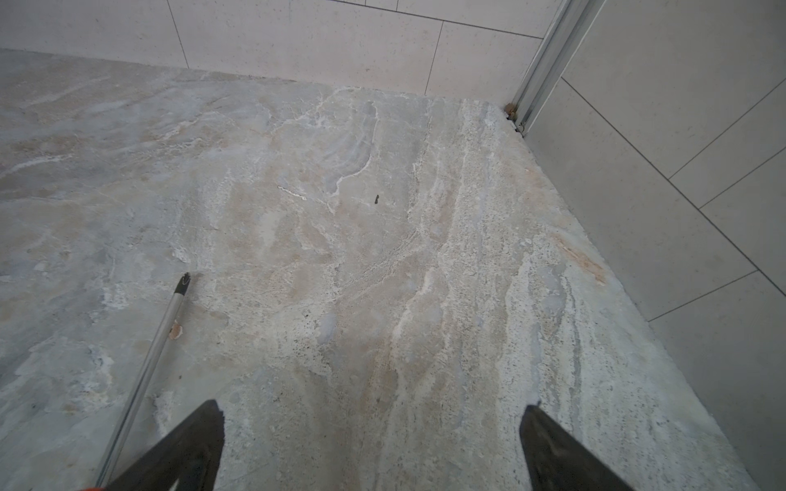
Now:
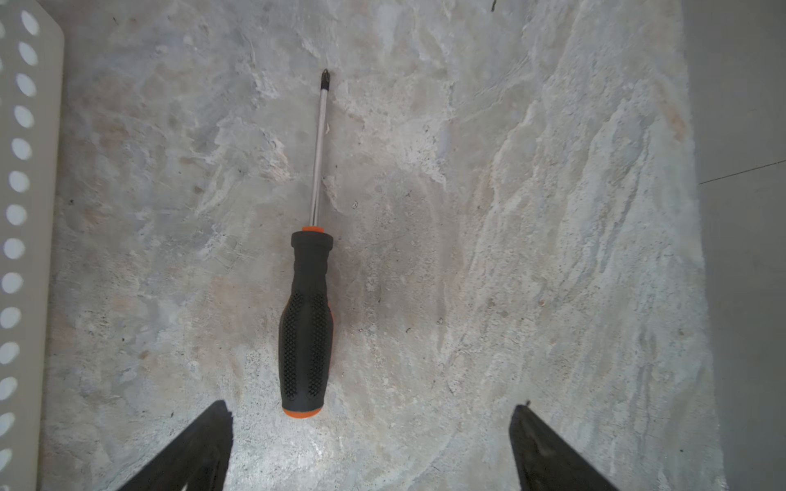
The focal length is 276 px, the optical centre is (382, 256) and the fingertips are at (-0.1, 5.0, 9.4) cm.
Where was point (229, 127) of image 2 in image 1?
[45, 351]
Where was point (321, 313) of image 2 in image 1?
out of view
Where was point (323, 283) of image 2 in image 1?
out of view
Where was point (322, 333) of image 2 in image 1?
out of view
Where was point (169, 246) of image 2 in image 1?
out of view
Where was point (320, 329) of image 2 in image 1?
out of view
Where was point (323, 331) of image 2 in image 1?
out of view
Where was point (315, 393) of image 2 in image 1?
out of view
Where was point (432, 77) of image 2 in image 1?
[315, 263]
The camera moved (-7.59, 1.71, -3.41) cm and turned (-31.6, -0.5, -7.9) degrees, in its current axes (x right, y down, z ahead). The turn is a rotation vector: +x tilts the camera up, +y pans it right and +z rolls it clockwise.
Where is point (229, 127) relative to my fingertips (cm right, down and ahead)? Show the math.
In image 1: (45, 351)
Lens distortion: small
Without the rotation = (45, 351) rotated by (31.6, 0.5, 7.9) degrees = (47, 147)
Shift in x = 47 - 229 = -182 px
Pixels from centre = 47 - 382 = -335 px
Depth = (focal length * move right - pixels from centre * move ahead) / shift = (276 * (-7.59) - (-335) * (-3.41)) / (-182) = (-2094.84 - 1142.35) / (-182) = -3237.19 / (-182) = 17.8 cm
Right of the camera ≈ -9.9 cm
Down from the camera ≈ -7.8 cm
Offset = (right, down, depth) - fingertips = (-9.9, -7.8, 17.8) - (-0.1, 5.0, 9.4) = (-9.8, -12.8, 8.4) cm
Would the fingertips close on that exact spot? no
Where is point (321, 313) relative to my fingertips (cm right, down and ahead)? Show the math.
In image 1: out of view, so can't triangulate
Depth by eye ≈ 15.4 cm
Right of the camera ≈ -3.3 cm
Down from the camera ≈ 2.9 cm
Offset = (right, down, depth) - fingertips = (-3.3, 2.9, 15.4) - (-0.1, 5.0, 9.4) = (-3.2, -2.1, 6.0) cm
Would the fingertips close on that exact spot? no
